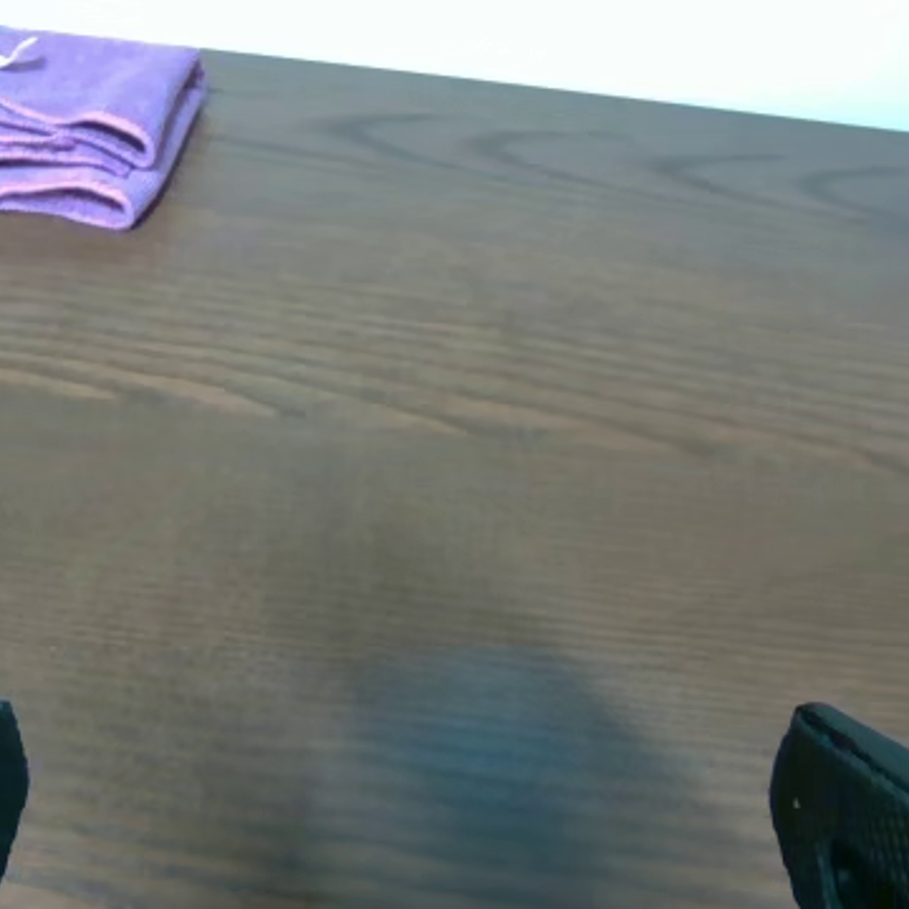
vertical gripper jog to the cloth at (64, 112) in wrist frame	up: 4.9 cm
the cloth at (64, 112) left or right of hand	left
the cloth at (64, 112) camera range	38.6 cm
